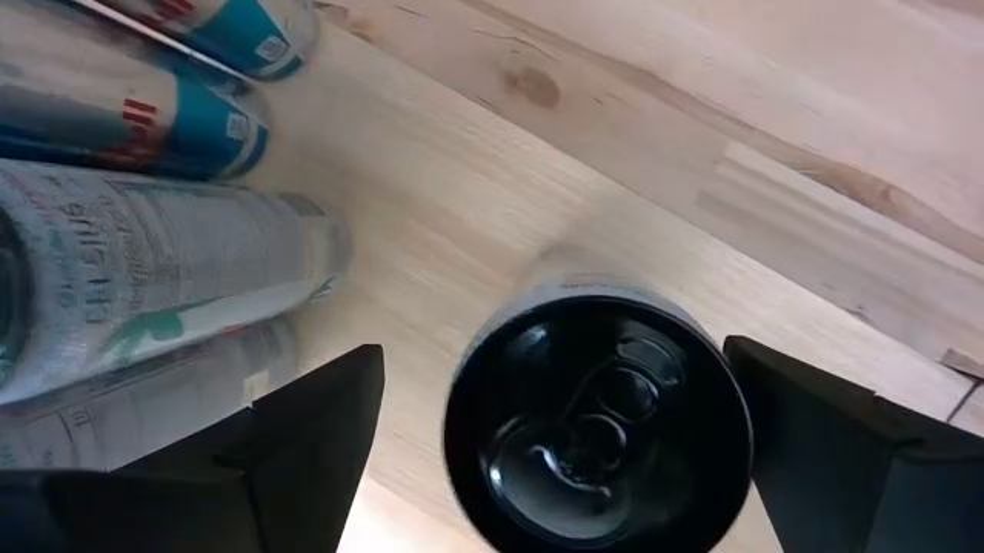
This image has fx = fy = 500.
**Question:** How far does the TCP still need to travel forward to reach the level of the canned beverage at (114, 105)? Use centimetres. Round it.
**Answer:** Roughly 8 cm ahead of the tips.

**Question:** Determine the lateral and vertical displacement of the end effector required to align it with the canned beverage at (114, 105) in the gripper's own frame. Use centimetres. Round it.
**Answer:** The sideways and vertical offset from the gripper's axis to the canned beverage at (114, 105) is 14 cm left and 5 cm up.

